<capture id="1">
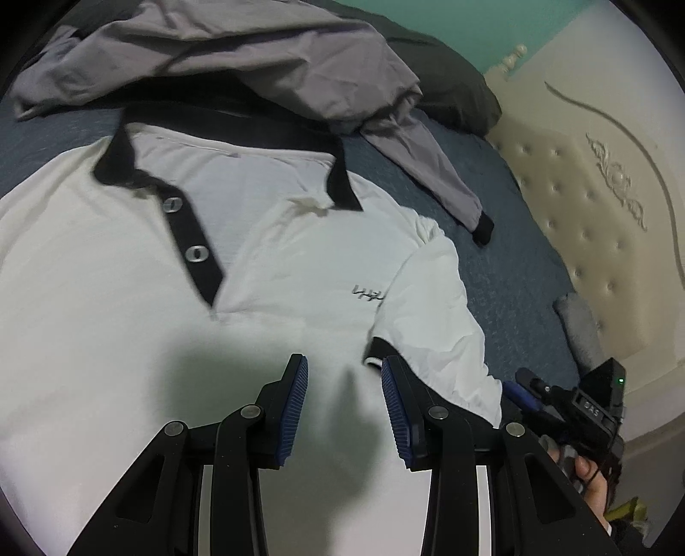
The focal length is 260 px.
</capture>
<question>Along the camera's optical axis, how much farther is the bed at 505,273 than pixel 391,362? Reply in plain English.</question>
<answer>About 293 mm.</answer>
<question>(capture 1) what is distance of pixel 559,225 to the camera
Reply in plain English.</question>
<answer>Maybe 672 mm.</answer>
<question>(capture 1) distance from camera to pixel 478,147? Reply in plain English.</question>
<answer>Somewhere near 763 mm.</answer>
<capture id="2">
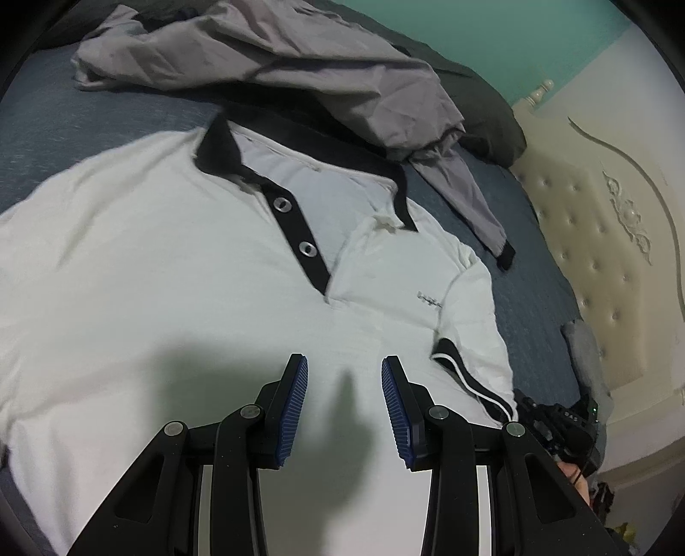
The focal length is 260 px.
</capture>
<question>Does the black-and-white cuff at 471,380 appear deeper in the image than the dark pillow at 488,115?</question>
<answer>No</answer>
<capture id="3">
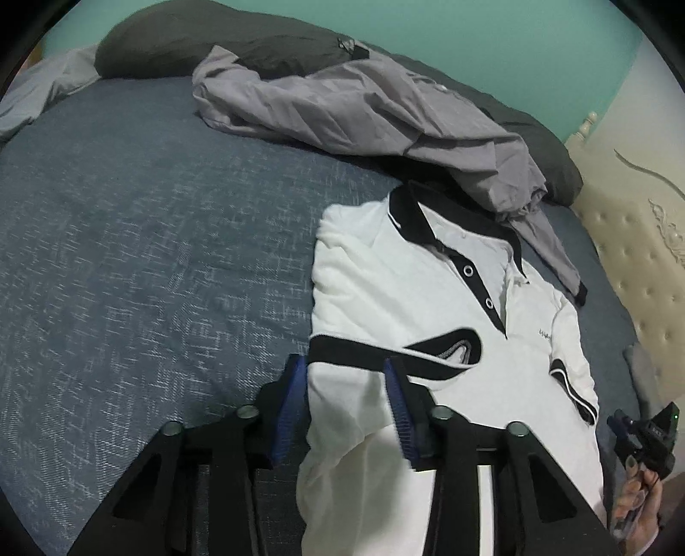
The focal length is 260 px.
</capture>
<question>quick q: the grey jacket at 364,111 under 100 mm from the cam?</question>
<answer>No</answer>
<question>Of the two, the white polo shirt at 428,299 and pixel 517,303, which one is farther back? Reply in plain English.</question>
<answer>It's pixel 517,303.</answer>
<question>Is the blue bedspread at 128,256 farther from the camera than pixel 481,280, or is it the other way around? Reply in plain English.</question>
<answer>That would be pixel 481,280.</answer>
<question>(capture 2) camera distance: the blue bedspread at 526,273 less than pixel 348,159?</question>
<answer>No</answer>
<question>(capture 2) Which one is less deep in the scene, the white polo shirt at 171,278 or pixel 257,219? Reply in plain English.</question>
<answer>I'd say the white polo shirt at 171,278.</answer>
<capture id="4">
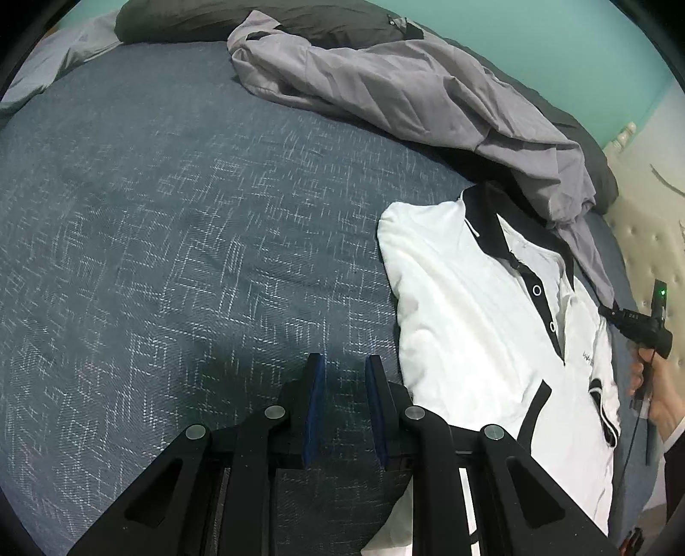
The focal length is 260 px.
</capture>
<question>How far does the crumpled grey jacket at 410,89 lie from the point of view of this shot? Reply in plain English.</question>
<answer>Maybe 207 mm.</answer>
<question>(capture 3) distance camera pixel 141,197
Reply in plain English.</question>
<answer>I'd estimate 188 mm.</answer>
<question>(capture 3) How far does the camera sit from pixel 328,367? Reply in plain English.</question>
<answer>The camera is 146 mm from pixel 328,367.</answer>
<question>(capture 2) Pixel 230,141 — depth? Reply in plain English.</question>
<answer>About 189 mm from the camera.</answer>
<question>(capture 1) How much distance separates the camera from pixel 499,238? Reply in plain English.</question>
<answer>Looks like 460 mm.</answer>
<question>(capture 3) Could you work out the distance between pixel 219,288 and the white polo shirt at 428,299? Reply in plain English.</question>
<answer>Around 173 mm.</answer>
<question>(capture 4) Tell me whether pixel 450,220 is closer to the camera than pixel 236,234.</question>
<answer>No</answer>
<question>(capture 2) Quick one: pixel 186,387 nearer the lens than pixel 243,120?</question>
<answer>Yes</answer>
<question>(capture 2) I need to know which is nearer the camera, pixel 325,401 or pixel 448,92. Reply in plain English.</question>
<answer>Looks like pixel 325,401.</answer>
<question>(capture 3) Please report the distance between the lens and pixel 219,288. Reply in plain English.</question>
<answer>Roughly 172 mm.</answer>
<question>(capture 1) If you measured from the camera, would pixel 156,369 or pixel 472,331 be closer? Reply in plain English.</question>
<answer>Pretty sure it's pixel 156,369.</answer>
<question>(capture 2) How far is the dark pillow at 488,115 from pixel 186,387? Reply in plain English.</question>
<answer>Just about 1013 mm.</answer>
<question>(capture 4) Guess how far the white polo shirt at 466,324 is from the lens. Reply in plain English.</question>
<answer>It's about 167 mm away.</answer>
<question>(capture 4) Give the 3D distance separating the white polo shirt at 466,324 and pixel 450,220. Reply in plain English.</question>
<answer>It comes to 105 mm.</answer>
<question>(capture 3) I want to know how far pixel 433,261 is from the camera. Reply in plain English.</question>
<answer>Depth: 268 mm.</answer>
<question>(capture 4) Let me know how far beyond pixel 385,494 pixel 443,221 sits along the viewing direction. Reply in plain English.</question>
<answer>The gap is 111 mm.</answer>
